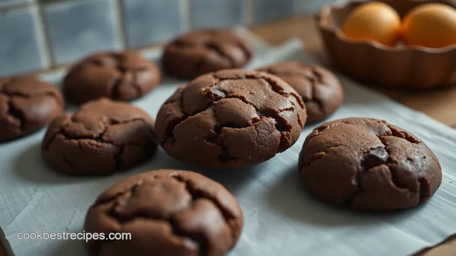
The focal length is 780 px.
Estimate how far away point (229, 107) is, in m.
0.377
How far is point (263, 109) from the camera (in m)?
0.380
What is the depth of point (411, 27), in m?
0.470
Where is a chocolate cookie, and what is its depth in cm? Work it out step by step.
Pixel: (231, 119)
Edges: (155, 130), (304, 109)
Size in pixels = √((304 - 155)² + (130 - 109)²) = 150 px
Physical size ≈ 7.3 cm
Depth = focal length × physical size / size in pixels = 780 × 7.3 / 150 = 38.0 cm
